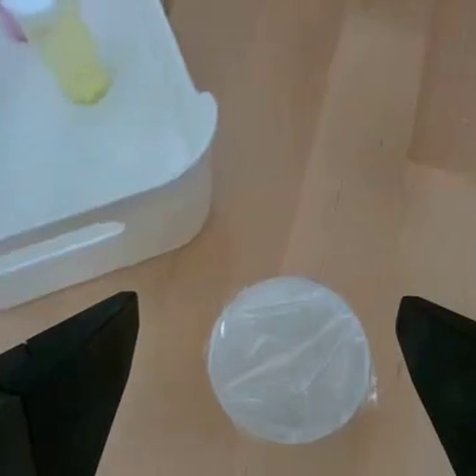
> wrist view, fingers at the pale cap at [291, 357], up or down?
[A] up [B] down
B
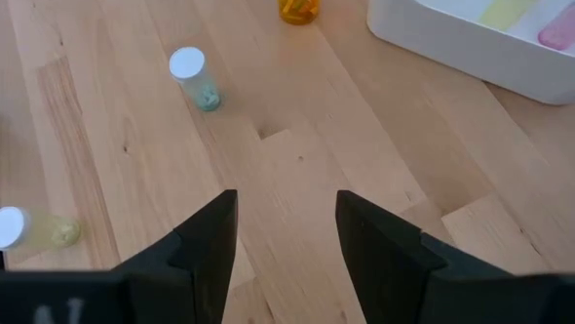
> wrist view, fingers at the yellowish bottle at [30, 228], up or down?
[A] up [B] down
B
